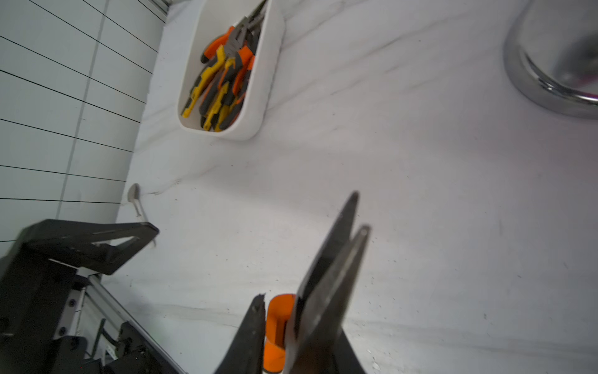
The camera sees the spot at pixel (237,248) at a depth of 0.362 metres.
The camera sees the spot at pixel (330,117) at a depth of 0.313 metres.
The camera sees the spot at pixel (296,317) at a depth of 0.073 metres.
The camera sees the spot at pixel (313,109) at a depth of 0.328 metres.
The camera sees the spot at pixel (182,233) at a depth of 0.429 metres.
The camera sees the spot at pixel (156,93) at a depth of 0.536 metres.
